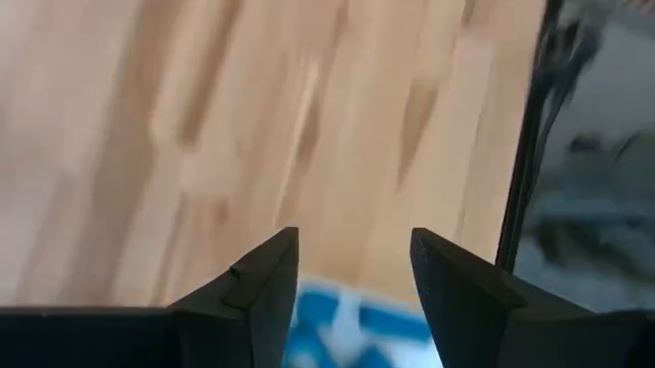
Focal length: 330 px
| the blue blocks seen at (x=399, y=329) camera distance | 12.3 inches |
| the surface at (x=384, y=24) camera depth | 13.2 inches |
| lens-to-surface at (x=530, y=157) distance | 14.0 inches |
